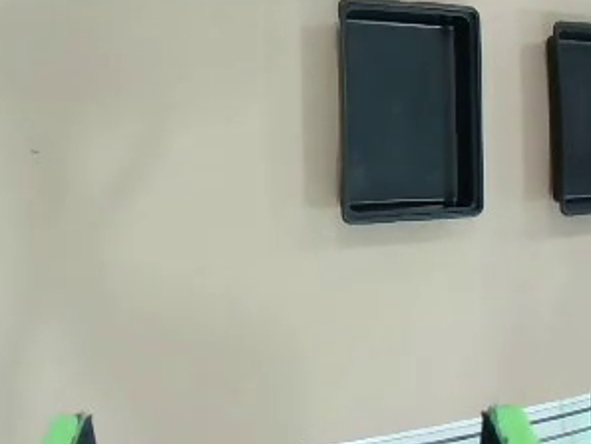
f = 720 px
> Ranking point x=588, y=28 and point x=118, y=214 by distance from the camera, which comes out farther?
Point x=588, y=28.
> I need to know if point x=58, y=317 is closer than 10 inches to the camera. Answer yes or no.
No.
> How far is it from point x=408, y=46 over to point x=58, y=317 in inches? No need to be exact. Write numbers in words.
Fifteen inches.
> Distance of point x=28, y=132 relative to point x=118, y=214 in inches? No need to be exact. Write numbers in words.
Four inches.
> i need the depth for point x=28, y=132
Give it in inches. No need to be exact. Write numbers in words.
Twenty-one inches.
